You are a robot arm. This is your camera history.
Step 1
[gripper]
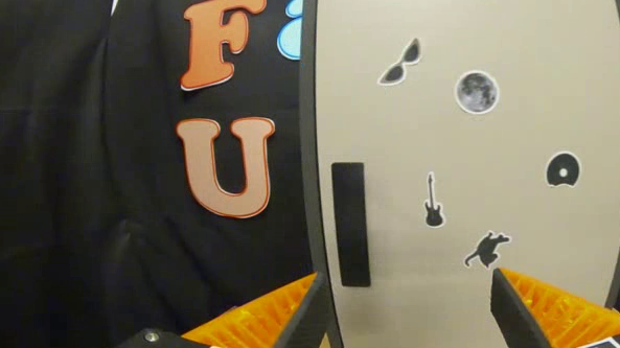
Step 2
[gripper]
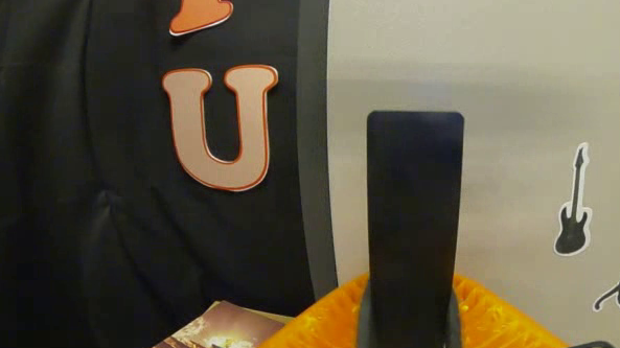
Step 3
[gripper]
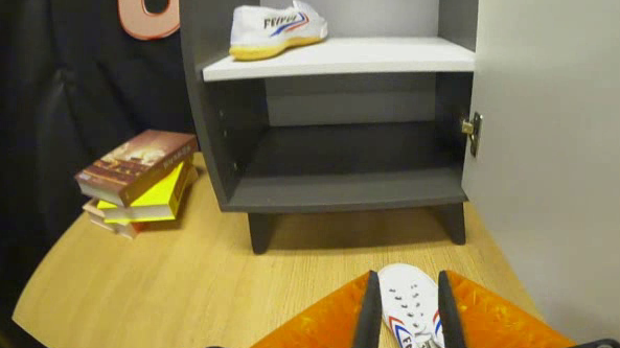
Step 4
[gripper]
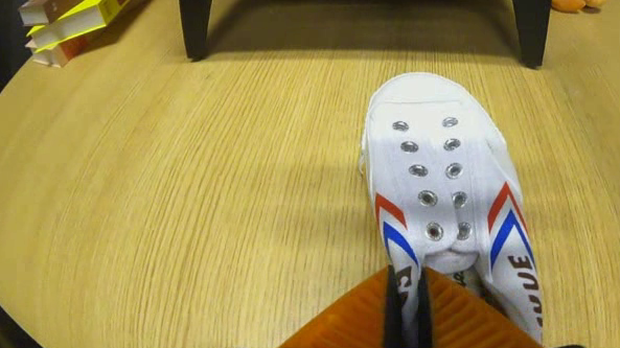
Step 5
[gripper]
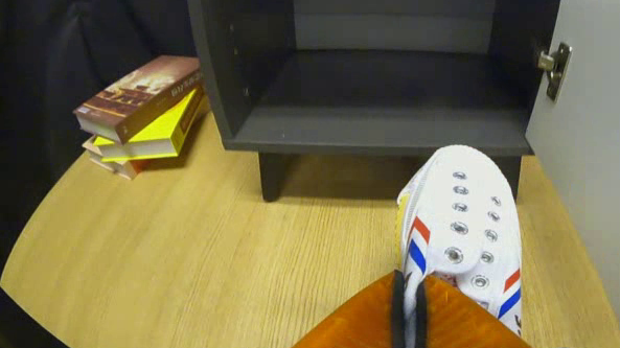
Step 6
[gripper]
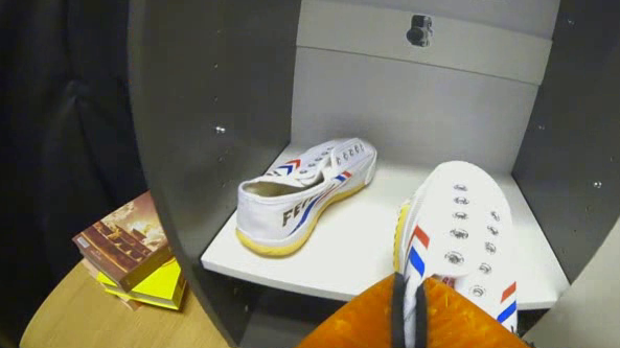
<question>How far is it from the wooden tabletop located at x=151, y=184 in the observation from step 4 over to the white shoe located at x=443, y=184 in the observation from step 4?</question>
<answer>approximately 20.0 cm</answer>
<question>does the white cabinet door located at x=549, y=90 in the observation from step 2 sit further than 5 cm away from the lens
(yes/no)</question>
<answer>yes</answer>
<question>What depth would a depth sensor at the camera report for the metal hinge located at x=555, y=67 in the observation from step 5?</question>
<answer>approximately 23.8 cm</answer>
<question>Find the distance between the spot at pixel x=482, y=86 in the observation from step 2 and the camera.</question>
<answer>approximately 12.1 cm</answer>
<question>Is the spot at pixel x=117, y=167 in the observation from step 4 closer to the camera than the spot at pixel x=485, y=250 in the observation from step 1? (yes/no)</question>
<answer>yes</answer>
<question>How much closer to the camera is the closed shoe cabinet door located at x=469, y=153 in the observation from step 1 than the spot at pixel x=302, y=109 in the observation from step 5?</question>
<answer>12.2 cm</answer>
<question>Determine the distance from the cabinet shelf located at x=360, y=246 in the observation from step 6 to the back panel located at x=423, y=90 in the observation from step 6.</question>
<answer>approximately 25.7 cm</answer>
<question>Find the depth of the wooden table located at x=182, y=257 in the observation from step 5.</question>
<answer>approximately 40.9 cm</answer>
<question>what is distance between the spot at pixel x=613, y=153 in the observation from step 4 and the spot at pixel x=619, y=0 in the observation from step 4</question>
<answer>approximately 41.5 cm</answer>
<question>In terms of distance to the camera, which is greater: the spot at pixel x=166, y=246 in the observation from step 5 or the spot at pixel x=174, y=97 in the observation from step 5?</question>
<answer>the spot at pixel x=174, y=97 in the observation from step 5</answer>
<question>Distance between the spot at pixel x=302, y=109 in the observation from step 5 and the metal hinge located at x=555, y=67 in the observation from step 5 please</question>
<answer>approximately 29.3 cm</answer>
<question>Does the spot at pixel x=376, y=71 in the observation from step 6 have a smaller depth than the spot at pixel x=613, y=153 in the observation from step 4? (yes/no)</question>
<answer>no</answer>
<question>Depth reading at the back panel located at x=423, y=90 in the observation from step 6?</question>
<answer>approximately 42.9 cm</answer>
